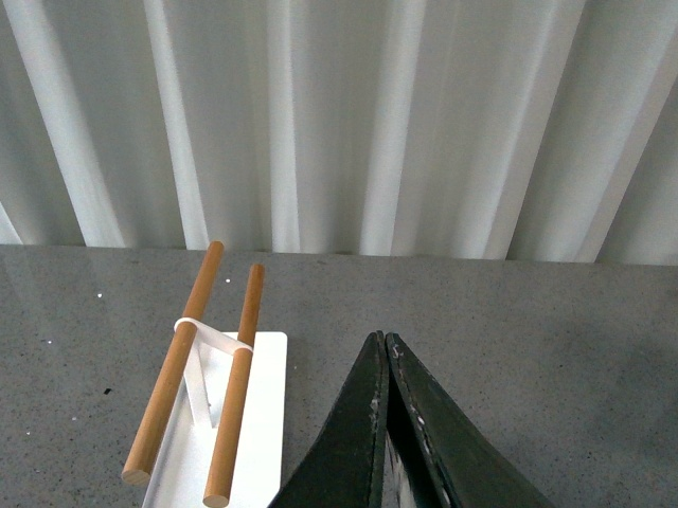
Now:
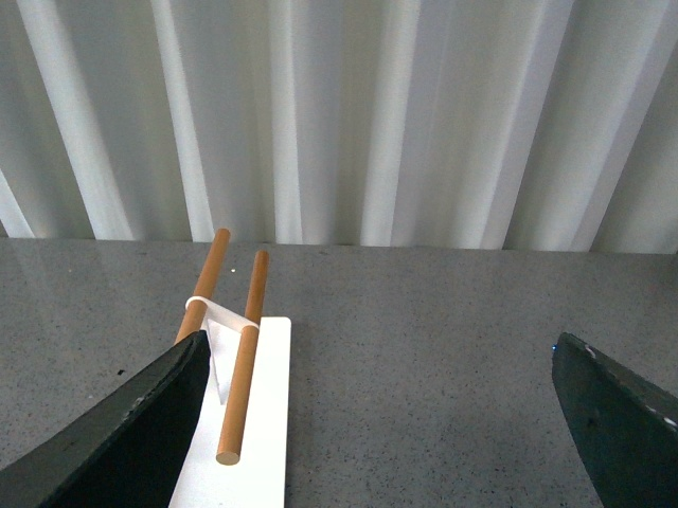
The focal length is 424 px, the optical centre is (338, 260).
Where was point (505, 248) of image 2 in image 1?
[509, 258]
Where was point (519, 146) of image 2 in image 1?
[525, 154]
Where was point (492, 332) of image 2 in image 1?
[496, 349]
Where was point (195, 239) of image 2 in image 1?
[189, 247]
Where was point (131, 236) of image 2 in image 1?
[123, 243]
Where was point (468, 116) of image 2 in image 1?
[473, 123]
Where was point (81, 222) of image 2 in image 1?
[71, 228]
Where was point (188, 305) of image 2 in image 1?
[177, 326]
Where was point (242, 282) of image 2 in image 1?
[236, 293]
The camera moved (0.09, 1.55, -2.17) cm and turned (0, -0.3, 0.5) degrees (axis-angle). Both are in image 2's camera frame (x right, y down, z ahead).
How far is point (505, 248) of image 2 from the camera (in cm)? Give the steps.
Match in image 1: (509, 258)
Lens distortion: small
Without the rotation = (509, 258) rotated by (0, 0.3, -0.5) degrees = (512, 256)
Disparity in y = 256 − 248 = 8 px, too small to triangulate
Estimated depth ≈ 74.6 cm
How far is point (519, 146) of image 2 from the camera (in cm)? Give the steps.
Match in image 1: (525, 154)
Lens distortion: small
Without the rotation = (525, 154) rotated by (0, 0.3, -0.5) degrees = (527, 152)
Disparity in x = 527 − 519 = 8 px, too small to triangulate
Estimated depth ≈ 60.9 cm
